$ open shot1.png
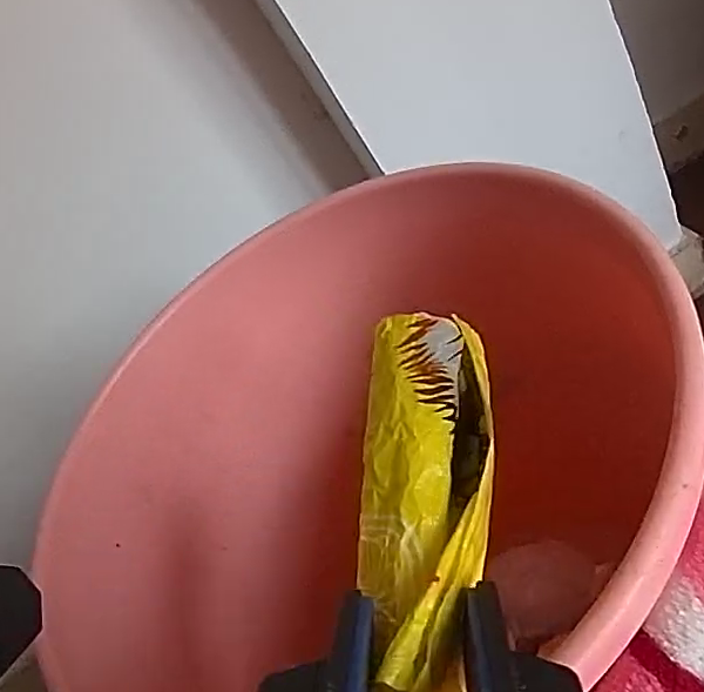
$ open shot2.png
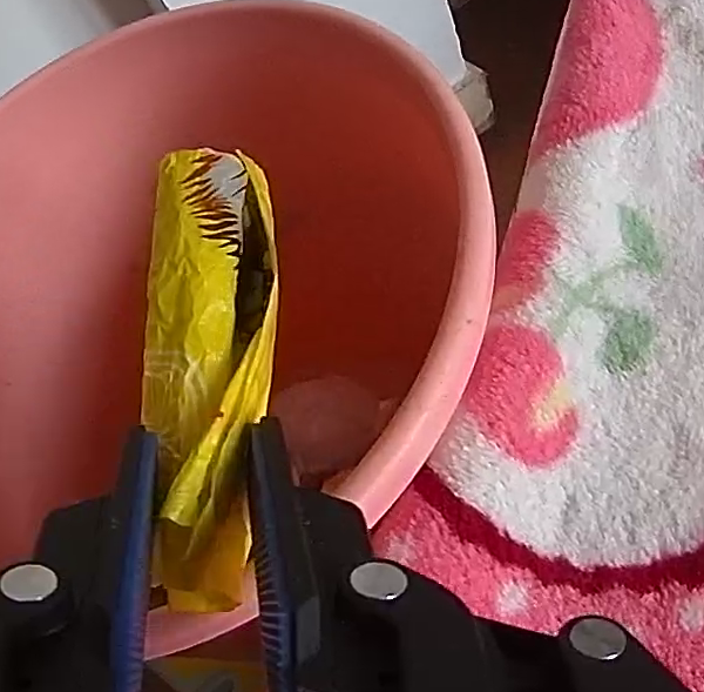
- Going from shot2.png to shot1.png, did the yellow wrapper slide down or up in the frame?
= down
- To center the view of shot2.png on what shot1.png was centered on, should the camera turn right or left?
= left
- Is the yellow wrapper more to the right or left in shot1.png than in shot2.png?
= right
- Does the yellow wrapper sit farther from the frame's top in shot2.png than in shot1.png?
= no
